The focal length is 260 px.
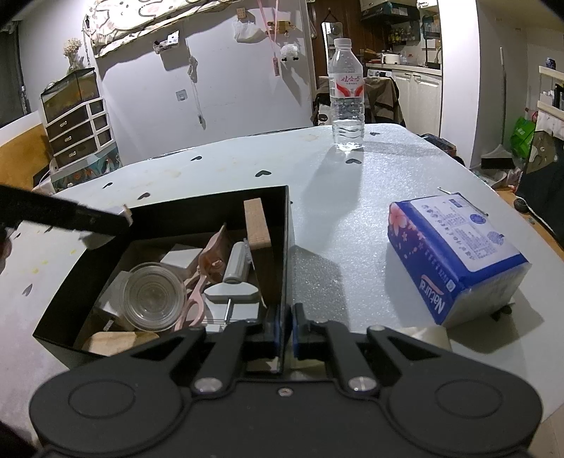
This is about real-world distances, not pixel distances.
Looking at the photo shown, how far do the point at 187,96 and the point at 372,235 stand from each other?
128.4cm

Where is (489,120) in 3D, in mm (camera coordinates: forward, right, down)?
(1151, 1273, -783)

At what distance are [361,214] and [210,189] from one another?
0.803 feet

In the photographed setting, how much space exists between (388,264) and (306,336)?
17.0 centimetres

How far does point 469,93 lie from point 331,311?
1793mm

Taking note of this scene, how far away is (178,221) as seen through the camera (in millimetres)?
257

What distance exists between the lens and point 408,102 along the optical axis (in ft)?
6.417

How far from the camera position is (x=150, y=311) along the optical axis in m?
0.183

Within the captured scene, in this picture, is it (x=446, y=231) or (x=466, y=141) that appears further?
(x=466, y=141)

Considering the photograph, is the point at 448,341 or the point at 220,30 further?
the point at 220,30

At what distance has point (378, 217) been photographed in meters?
0.295

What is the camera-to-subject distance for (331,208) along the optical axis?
12.60 inches

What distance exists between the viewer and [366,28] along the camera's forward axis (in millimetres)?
2357

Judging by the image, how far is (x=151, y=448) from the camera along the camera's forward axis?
3.2cm

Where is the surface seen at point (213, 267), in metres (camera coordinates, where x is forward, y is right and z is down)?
(0.222, -0.064, 0.020)

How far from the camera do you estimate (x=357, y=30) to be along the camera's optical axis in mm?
2376

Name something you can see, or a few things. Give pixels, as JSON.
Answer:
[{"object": "glass bowl", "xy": [153, 296]}]

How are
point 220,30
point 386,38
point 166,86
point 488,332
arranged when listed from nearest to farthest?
point 488,332
point 220,30
point 166,86
point 386,38
